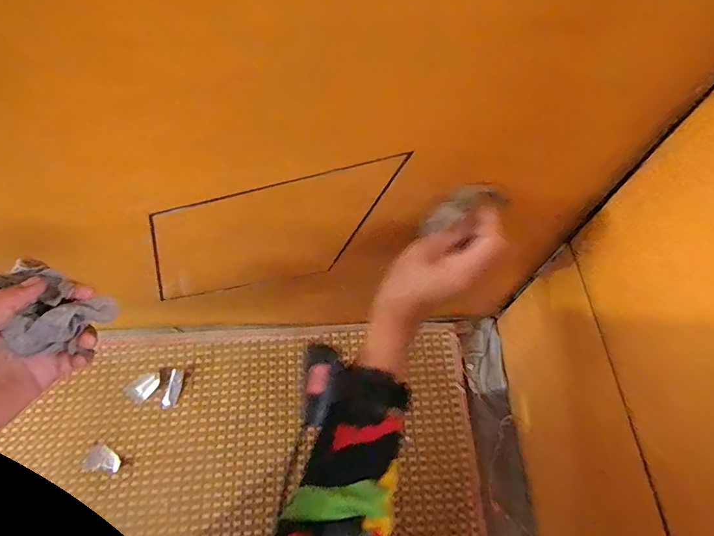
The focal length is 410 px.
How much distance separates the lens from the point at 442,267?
1.158ft

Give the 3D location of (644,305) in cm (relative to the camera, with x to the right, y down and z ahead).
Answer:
(23.9, 3.1, 34.5)

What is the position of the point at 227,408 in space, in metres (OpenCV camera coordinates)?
(-0.195, 0.211, 0.622)

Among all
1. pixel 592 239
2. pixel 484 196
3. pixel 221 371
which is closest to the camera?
pixel 484 196

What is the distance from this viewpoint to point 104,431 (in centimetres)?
60.7

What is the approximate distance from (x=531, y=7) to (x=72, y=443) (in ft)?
2.45

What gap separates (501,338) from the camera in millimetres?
634

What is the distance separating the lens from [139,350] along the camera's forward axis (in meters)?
0.65

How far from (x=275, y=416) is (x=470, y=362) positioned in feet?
1.01

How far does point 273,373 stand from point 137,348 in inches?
8.64

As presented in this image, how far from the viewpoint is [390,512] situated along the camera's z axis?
0.34 metres

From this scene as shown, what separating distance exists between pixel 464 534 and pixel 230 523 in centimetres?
31.3

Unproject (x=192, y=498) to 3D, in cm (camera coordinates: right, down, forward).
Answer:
(-22.6, 31.7, 57.2)

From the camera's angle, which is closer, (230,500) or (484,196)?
(484,196)

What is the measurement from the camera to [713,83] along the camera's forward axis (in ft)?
0.83

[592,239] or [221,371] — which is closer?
[592,239]

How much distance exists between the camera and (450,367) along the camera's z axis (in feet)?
2.10

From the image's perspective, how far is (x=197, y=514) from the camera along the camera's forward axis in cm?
56.4

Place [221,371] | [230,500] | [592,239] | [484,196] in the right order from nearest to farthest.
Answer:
[484,196]
[592,239]
[230,500]
[221,371]

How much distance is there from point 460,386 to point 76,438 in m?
0.57

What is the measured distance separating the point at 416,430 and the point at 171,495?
355 millimetres

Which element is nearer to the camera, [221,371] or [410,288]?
[410,288]

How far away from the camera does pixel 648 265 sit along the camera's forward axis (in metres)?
0.34
